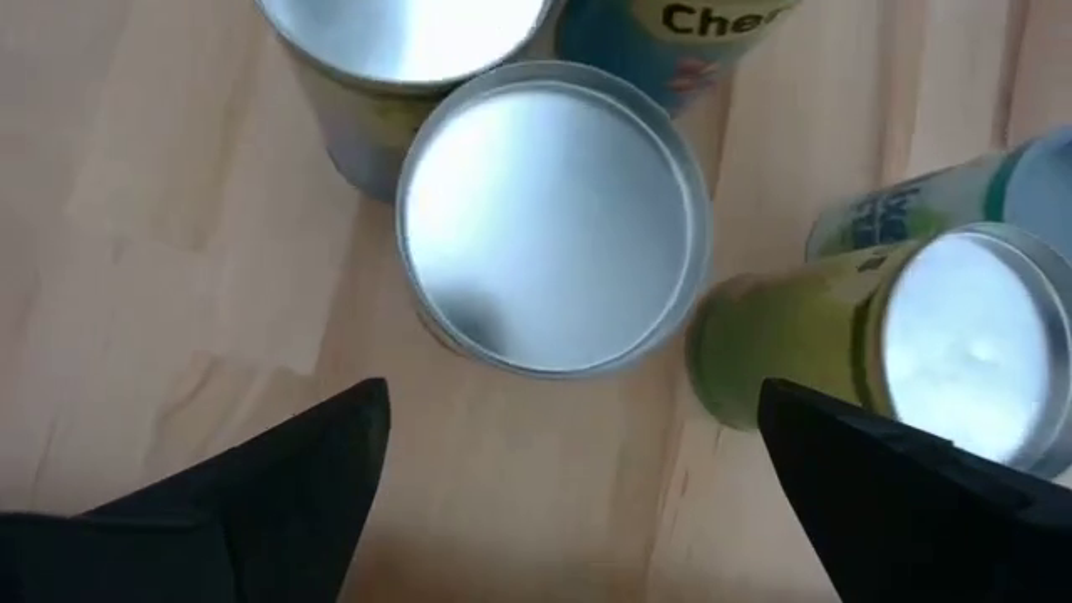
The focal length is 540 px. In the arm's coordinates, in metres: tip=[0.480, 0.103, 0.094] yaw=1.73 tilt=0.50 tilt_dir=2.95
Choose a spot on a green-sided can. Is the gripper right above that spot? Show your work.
Green-sided can: at (1010, 186)
Spot straight below the gripper: (511, 382)
Gap right in the picture ≈ 0.136 m
Gap up in the picture ≈ 0.059 m
Picture right, in the arm's axes = (cos(yaw), sin(yaw)) = (cos(1.73), sin(1.73)) = (-0.159, 0.987)
Picture up, in the arm's axes = (-sin(yaw), cos(yaw)) = (-0.987, -0.159)
Move = gap right · picture right + gap up · picture up = 0.136 · (-0.159, 0.987) + 0.059 · (-0.987, -0.159) = (-0.080, 0.125) m
Target = tip + move = (0.480, 0.103) + (-0.080, 0.125) = (0.400, 0.228) m
Length of the move = √((-0.080)² + 0.125²) = 0.148 m
Lined up (within 0.02 m)? 0.148 ≥ 0.02, so no
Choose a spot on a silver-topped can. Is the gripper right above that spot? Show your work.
Silver-topped can: at (386, 52)
Spot straight below the gripper: (511, 382)
Gap right in the picture ≈ -0.042 m
Gap up in the picture ≈ 0.068 m
Picture right, in the arm's axes = (cos(yaw), sin(yaw)) = (cos(1.73), sin(1.73)) = (-0.159, 0.987)
Picture up, in the arm's axes = (-sin(yaw), cos(yaw)) = (-0.987, -0.159)
Move = gap right · picture right + gap up · picture up = -0.042 · (-0.159, 0.987) + 0.068 · (-0.987, -0.159) = (-0.060, -0.052) m
Target = tip + move = (0.480, 0.103) + (-0.060, -0.052) = (0.420, 0.051) m
Length of the move = √((-0.060)² + (-0.052)²) = 0.079 m
Lined up (within 0.02 m)? 0.079 ≥ 0.02, so no
